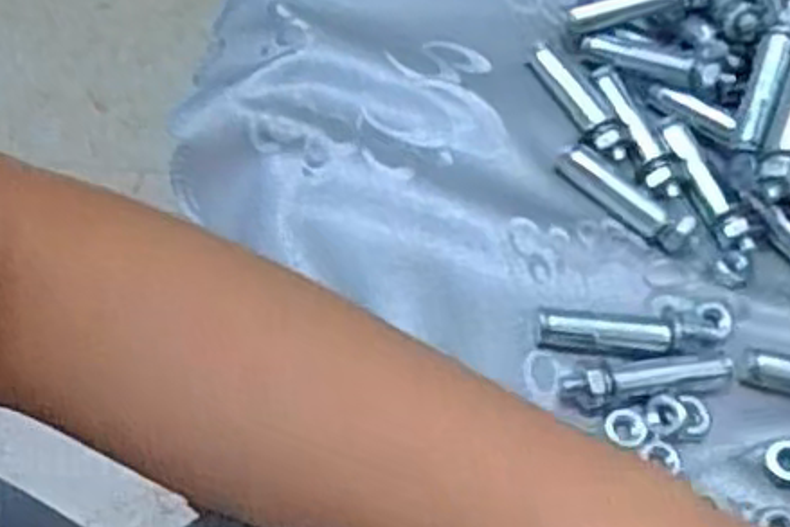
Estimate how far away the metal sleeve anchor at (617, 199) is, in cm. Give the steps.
Edge pixels: (559, 157), (690, 244)
Physical span ≈ 5.4 cm
Span in pixels = √((690 - 559)² + (244 - 157)²) = 157 px
Focal length ≈ 1070 px
Distance from the camera = focal length × physical span / span in pixels = 1070 × 5.4 / 157 = 36.8 cm
